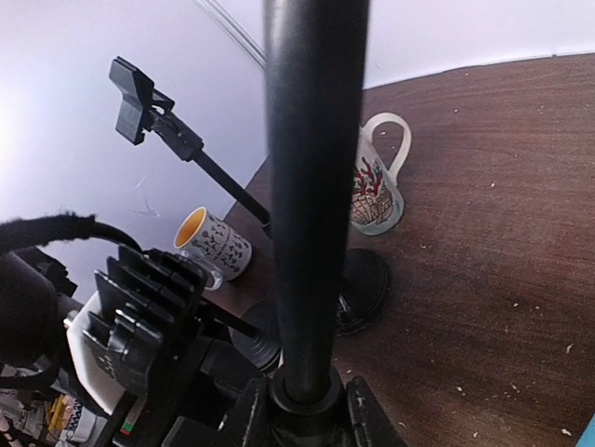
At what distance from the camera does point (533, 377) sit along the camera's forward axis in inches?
7.34

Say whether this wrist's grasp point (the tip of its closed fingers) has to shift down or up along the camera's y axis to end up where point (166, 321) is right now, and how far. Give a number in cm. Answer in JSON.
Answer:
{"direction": "up", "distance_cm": 3.1}

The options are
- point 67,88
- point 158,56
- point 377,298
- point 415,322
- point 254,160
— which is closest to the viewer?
point 415,322

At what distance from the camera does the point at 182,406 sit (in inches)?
4.45

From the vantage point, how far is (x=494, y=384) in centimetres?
20.6

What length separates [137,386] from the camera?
0.246 feet

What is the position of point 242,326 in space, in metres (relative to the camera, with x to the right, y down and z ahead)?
(-0.078, 0.137, 0.393)

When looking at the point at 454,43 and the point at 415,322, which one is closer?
the point at 415,322

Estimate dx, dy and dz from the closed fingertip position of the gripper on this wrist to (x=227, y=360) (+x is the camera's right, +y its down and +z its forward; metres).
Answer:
(-0.036, 0.009, 0.040)

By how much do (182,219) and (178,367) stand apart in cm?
67.4

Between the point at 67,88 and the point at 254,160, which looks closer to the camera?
the point at 67,88

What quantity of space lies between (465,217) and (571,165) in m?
0.146

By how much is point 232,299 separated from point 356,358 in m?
0.276

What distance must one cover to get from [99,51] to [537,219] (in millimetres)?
878

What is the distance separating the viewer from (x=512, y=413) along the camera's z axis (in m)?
0.180

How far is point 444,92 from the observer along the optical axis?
1.608 feet

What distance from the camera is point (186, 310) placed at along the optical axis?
2.96 inches

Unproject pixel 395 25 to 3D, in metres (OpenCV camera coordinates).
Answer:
(0.188, -0.393, 0.532)

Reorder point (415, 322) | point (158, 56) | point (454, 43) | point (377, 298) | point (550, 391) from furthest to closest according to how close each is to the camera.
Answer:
point (158, 56) → point (454, 43) → point (377, 298) → point (415, 322) → point (550, 391)

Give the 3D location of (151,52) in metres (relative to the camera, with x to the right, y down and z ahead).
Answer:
(-0.376, -0.419, 0.646)

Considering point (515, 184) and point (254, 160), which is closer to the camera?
point (515, 184)

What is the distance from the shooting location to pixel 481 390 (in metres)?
0.210

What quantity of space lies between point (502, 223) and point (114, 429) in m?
0.360

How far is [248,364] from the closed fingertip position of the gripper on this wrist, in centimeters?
5.1

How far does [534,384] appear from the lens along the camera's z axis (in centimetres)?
18.3

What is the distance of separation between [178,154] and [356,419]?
0.228 metres

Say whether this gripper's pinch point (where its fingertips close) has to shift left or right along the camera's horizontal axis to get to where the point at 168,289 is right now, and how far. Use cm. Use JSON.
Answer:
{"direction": "left", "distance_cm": 3.5}
